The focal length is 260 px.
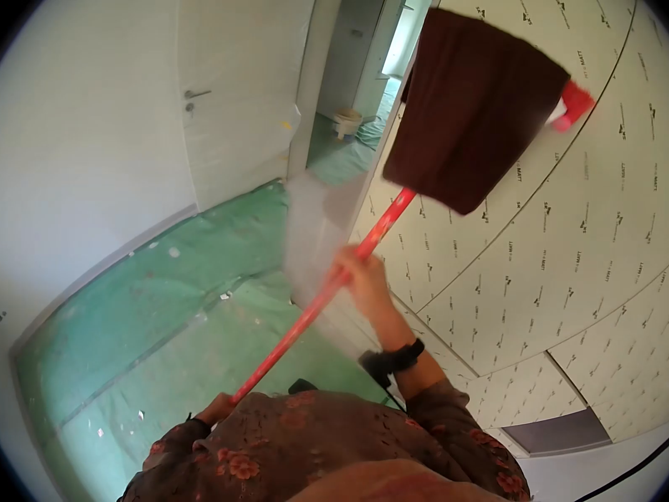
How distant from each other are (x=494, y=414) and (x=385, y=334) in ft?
3.090

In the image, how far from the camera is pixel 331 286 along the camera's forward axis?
16.16 inches

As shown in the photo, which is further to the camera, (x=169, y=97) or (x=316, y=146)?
(x=316, y=146)

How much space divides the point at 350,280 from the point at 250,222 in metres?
1.601

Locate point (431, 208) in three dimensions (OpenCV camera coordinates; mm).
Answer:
(253, -112, 633)

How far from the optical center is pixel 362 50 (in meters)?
2.166

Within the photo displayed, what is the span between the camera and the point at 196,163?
1.394 m

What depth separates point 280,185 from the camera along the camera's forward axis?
2.198 m

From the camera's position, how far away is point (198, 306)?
1.432 metres

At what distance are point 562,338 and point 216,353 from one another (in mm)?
1591

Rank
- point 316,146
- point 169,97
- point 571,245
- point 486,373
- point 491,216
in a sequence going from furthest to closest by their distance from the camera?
point 316,146 → point 169,97 → point 486,373 → point 491,216 → point 571,245

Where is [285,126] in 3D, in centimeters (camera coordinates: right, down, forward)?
(-35.1, -87.3, 163.4)

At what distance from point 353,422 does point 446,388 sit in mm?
182

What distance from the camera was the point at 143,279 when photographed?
55.29 inches

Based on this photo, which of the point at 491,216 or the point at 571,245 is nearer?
the point at 571,245

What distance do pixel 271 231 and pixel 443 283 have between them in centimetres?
138.9

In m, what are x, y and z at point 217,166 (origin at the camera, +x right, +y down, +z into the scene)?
(-0.784, -0.566, 1.527)

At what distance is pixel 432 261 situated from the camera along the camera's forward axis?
2.349ft

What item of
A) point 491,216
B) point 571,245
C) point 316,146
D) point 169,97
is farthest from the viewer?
point 316,146

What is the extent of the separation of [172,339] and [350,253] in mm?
1468

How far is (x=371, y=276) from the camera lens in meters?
0.381

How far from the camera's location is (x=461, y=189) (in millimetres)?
386
